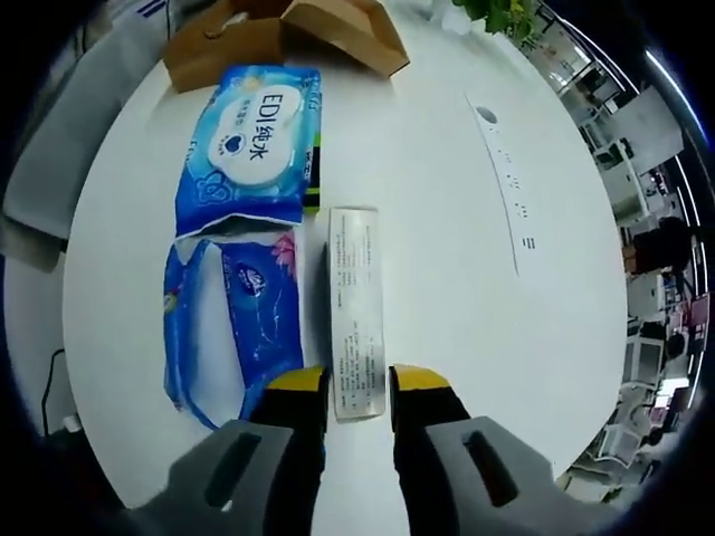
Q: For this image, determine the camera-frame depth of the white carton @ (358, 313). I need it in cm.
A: 13 cm.
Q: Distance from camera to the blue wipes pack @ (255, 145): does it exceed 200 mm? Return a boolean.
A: False
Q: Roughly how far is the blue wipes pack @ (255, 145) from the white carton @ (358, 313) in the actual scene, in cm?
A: 14 cm.
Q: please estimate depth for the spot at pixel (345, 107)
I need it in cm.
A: 22 cm.
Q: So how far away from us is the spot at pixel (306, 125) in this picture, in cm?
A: 16 cm.
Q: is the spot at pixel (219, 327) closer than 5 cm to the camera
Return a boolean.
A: False
